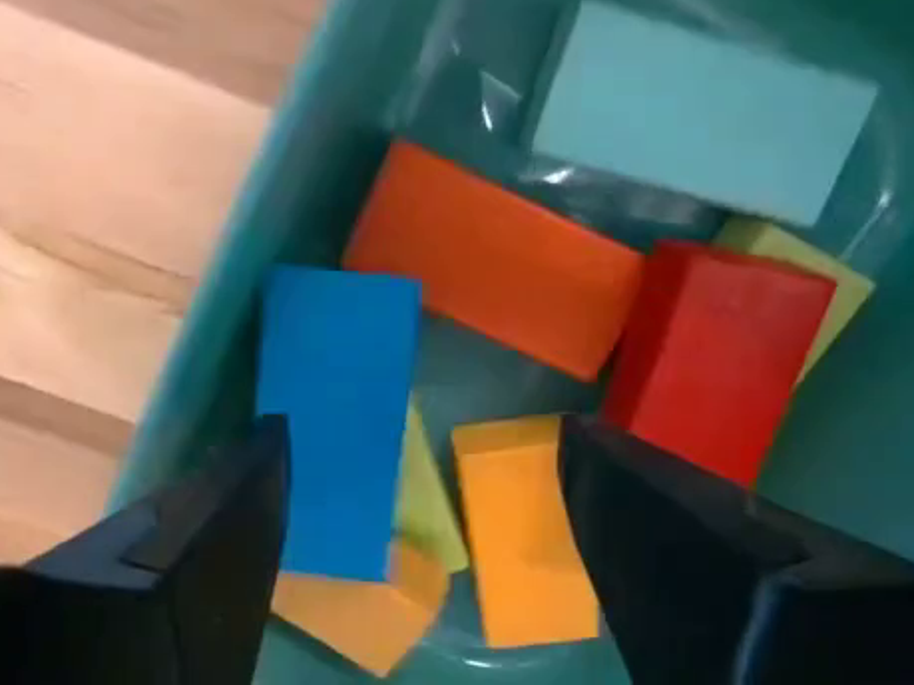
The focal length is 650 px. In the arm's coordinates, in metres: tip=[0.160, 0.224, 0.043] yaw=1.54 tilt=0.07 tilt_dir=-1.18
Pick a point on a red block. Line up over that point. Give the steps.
Red block: pixel (731, 307)
Going straight down, the gripper lands at: (429, 324)
Offset right in the image ~ 0.058 m
Offset up in the image ~ 0.015 m
Image right, in the arm's axes = (cos(yaw), sin(yaw)) = (cos(1.54), sin(1.54)) = (0.031, 1.000)
Image up, in the arm's axes = (-sin(yaw), cos(yaw)) = (-1.000, 0.031)
Move = offset right * image right + offset up * image up = 0.058 * (0.031, 1.000) + 0.015 * (-1.000, 0.031) = (-0.013, 0.058) m
New position = tip + move = (0.160, 0.224) + (-0.013, 0.058) = (0.147, 0.282) m
Distance to move = sqrt((-0.013)**2 + 0.058**2) = 0.059 m
Lined up already (within 0.02 m)? 0.059 >= 0.02, so no
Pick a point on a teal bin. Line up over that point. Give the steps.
Teal bin: pixel (883, 458)
Going straight down, the gripper lands at: (429, 324)
Offset right in the image ~ 0.096 m
Offset up in the image ~ -0.018 m
Image right, in the arm's axes = (cos(yaw), sin(yaw)) = (cos(1.54), sin(1.54)) = (0.031, 1.000)
Image up, in the arm's axes = (-sin(yaw), cos(yaw)) = (-1.000, 0.031)
Move = offset right * image right + offset up * image up = 0.096 * (0.031, 1.000) + (-0.018) * (-1.000, 0.031) = (0.021, 0.095) m
New position = tip + move = (0.160, 0.224) + (0.021, 0.095) = (0.181, 0.319) m
Distance to move = sqrt(0.021**2 + 0.095**2) = 0.097 m
Lined up already (within 0.02 m)? 0.097 >= 0.02, so no
